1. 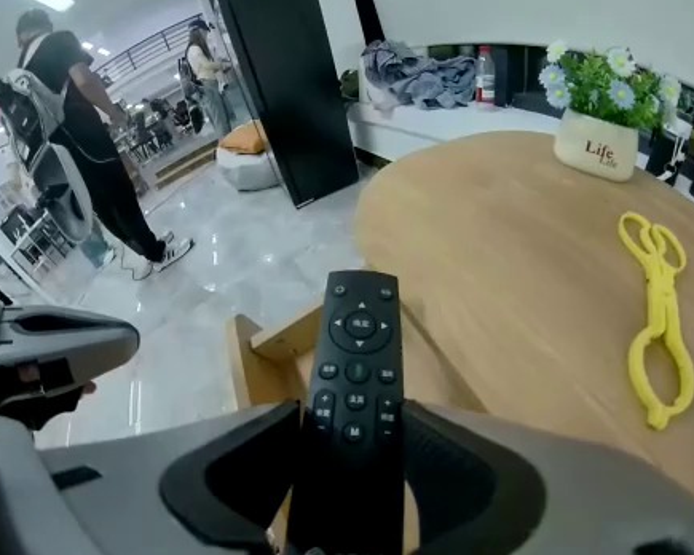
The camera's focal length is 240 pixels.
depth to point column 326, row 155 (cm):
114.8
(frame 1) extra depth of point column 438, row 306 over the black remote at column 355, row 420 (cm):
6.3
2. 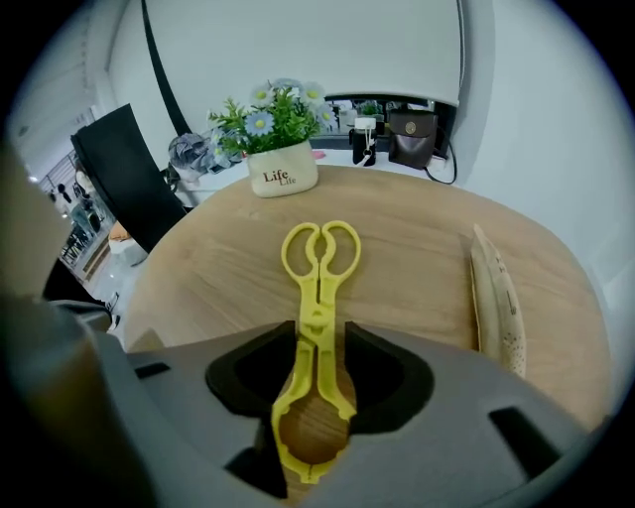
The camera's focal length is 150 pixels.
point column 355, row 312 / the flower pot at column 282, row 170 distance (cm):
22.0
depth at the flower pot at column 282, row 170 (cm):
21.4
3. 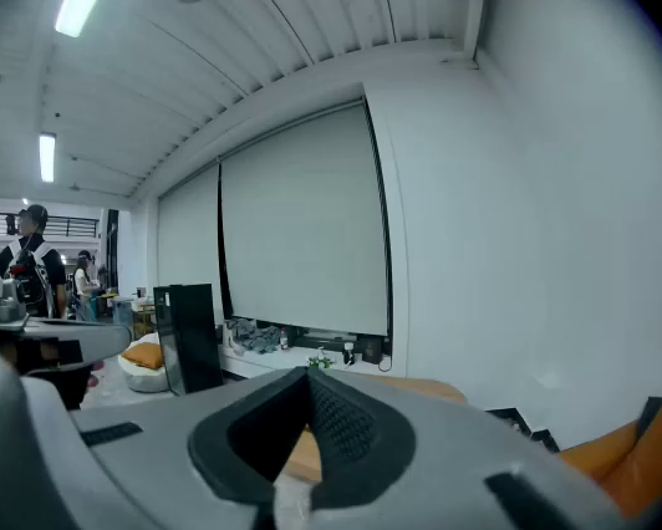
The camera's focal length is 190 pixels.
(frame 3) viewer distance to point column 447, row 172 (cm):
103.0
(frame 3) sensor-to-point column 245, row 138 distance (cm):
174.6
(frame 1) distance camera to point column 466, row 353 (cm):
13.6
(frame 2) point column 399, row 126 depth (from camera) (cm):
39.3
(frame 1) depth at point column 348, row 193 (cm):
124.9
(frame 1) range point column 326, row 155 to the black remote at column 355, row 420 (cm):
125.8
